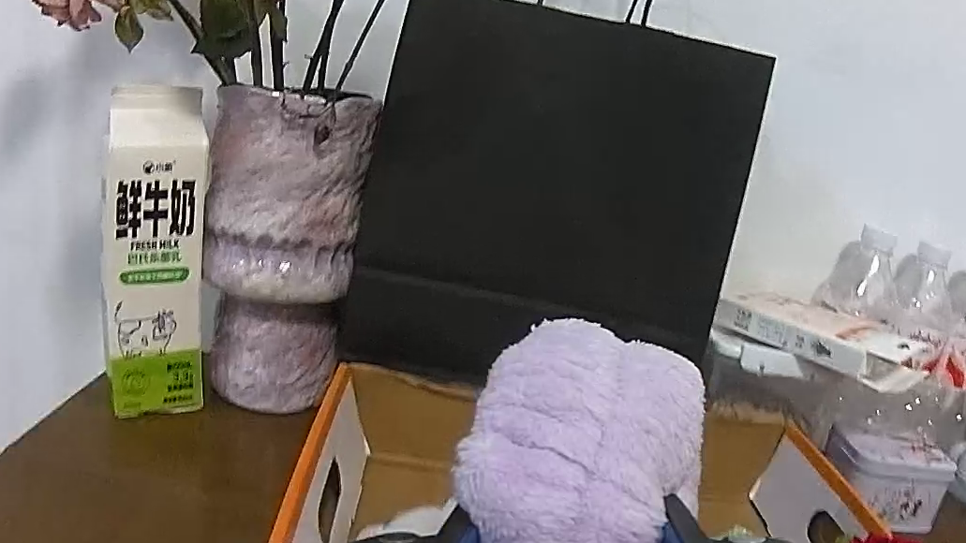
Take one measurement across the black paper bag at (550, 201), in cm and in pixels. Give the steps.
Real span: about 24.6 cm
Edges: (370, 167), (732, 237)
Span in pixels = sqrt((732 - 370)^2 + (237 - 167)^2) = 369 px
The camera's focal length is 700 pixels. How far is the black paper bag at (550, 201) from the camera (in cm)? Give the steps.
Depth = focal length * real span / span in pixels = 700 * 24.6 / 369 = 46.7 cm
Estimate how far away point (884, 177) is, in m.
0.56
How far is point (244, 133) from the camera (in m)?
0.41
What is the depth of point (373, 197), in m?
0.45
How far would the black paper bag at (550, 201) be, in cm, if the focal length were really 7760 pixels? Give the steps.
Depth = focal length * real span / span in pixels = 7760 * 24.6 / 369 = 517.3 cm
